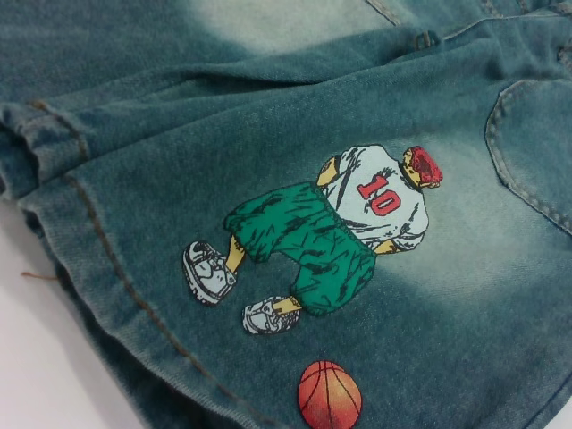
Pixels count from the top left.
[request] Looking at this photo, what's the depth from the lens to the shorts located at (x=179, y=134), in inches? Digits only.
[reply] 8.0
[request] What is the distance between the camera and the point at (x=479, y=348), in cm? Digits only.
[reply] 24.8
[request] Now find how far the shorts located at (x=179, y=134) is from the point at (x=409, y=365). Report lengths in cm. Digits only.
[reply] 13.2
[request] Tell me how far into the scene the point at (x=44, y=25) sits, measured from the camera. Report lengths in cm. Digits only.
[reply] 22.6
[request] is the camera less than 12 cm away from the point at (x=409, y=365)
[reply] No.
